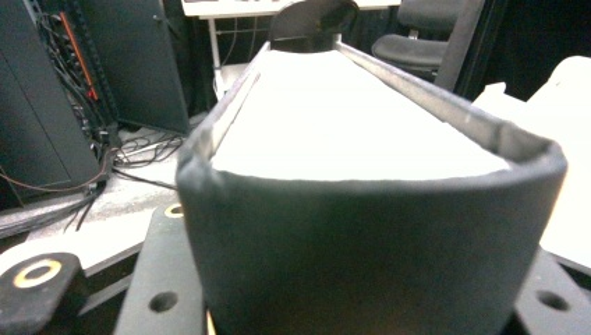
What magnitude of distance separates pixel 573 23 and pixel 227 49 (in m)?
1.64

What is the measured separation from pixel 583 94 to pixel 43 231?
5.136 feet

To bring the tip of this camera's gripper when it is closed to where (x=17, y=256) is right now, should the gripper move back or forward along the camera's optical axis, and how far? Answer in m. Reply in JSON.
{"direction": "forward", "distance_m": 0.187}

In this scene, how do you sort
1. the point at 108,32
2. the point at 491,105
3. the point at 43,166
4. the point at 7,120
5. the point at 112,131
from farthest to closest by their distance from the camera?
1. the point at 112,131
2. the point at 108,32
3. the point at 43,166
4. the point at 7,120
5. the point at 491,105

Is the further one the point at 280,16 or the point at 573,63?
the point at 280,16

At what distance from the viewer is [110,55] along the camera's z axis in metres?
1.50

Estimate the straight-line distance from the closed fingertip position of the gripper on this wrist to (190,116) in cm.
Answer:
194.0

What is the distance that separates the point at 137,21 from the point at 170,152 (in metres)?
0.67

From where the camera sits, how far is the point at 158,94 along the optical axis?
4.996ft

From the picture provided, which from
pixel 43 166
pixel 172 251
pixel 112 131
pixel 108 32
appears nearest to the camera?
pixel 172 251

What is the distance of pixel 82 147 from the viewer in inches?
49.64

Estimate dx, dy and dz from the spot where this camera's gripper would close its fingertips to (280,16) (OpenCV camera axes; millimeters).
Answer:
(-72, -648, 1174)

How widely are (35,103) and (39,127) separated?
0.299 feet

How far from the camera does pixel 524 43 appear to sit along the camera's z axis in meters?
1.12

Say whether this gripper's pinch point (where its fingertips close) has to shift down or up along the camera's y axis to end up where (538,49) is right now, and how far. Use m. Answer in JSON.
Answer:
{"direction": "up", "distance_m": 0.434}

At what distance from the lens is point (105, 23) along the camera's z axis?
1.41m

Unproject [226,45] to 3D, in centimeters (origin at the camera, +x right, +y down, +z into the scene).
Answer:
(-43.0, -76.2, 188.1)

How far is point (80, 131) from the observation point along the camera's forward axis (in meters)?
1.23

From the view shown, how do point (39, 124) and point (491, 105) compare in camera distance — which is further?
point (39, 124)

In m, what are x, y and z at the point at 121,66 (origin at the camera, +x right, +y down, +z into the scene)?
(-0.875, -0.511, 1.515)

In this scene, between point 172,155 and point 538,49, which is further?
point 172,155

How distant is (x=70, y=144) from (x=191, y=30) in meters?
0.81

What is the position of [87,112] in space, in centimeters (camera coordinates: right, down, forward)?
(-101.9, -27.1, 146.8)

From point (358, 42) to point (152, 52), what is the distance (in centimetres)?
127.6

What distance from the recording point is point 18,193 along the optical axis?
1184 millimetres

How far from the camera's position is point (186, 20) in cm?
150.9

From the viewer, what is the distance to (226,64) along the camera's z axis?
1.93m
